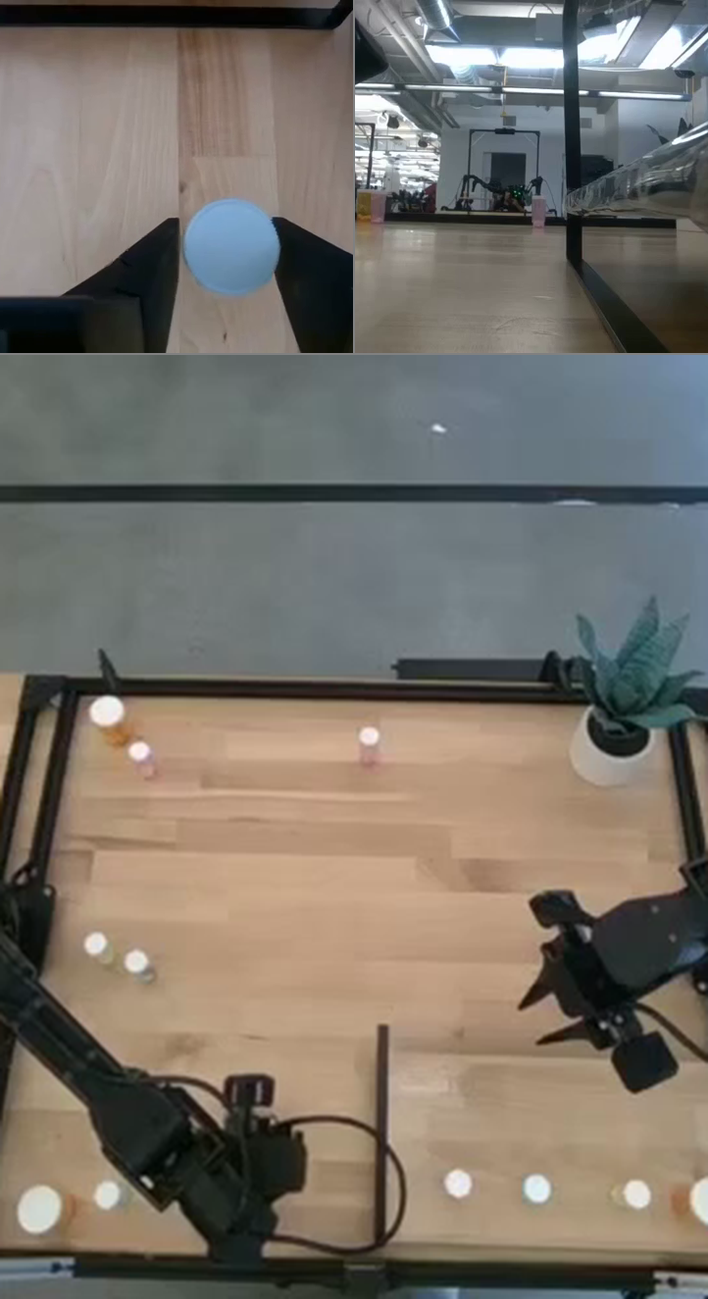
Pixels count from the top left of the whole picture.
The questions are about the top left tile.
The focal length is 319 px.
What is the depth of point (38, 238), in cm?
14.6
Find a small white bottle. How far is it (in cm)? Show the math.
Location: (232, 248)
Edges: (183, 247), (280, 247)
Apparent size = 280 - 183 = 97 px
Physical size ≈ 2.7 cm
Depth = focal length × physical size / apparent size = 319 × 2.7 / 97 = 8.9 cm
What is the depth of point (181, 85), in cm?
15.8
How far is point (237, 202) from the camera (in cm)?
9.1
